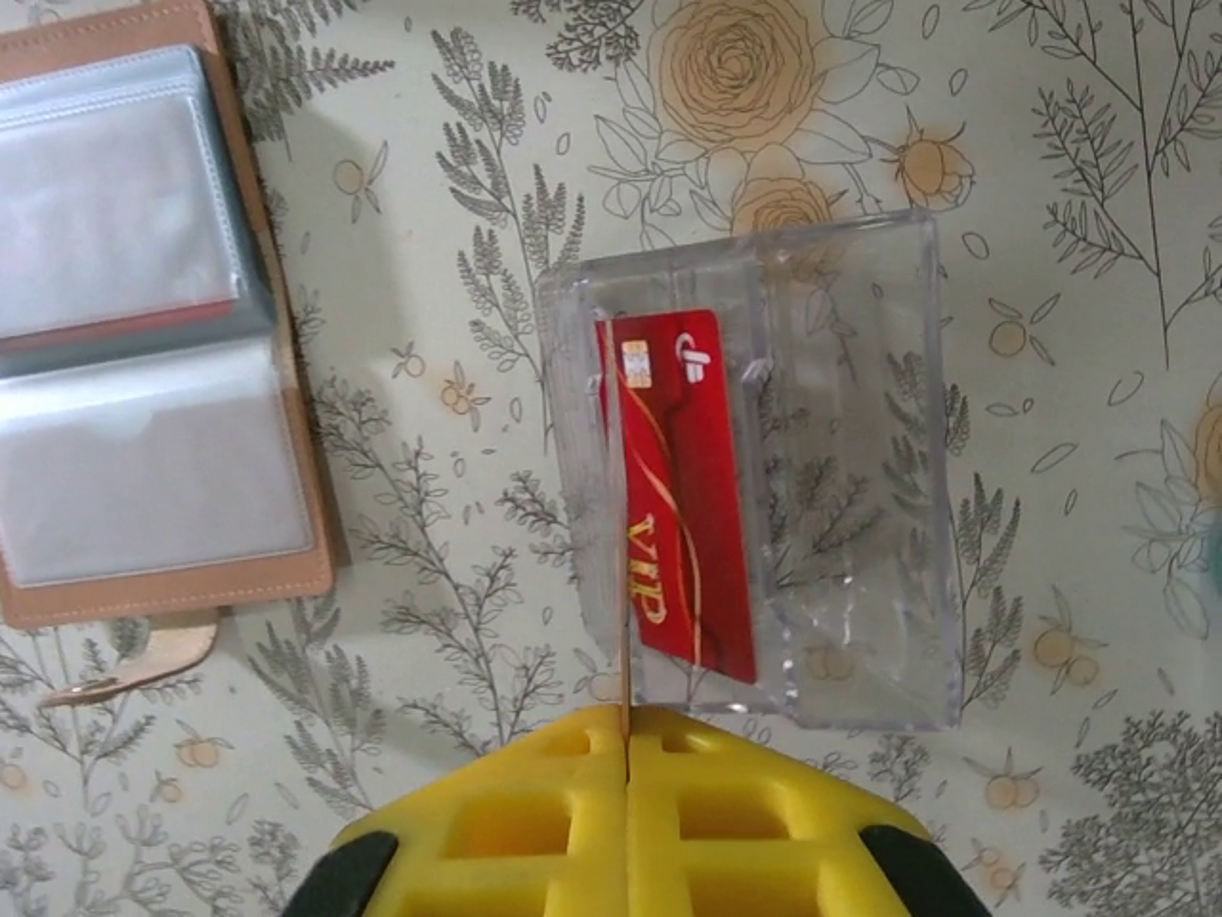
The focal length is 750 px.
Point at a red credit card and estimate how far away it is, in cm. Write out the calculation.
Position in the image: (690, 593)
Opposite edges: (657, 315), (698, 664)
Size in the image = sqrt((698 - 657)**2 + (664 - 315)**2) = 351 px
Actual size ~ 8.4 cm
Distance from the camera = focal length * actual size / size in the image = 750 * 8.4 / 351 = 17.9 cm
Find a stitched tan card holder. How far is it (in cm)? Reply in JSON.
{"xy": [159, 472], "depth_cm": 20.6}
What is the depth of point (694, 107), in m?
0.187
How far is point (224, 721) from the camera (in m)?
0.236
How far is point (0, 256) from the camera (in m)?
0.193
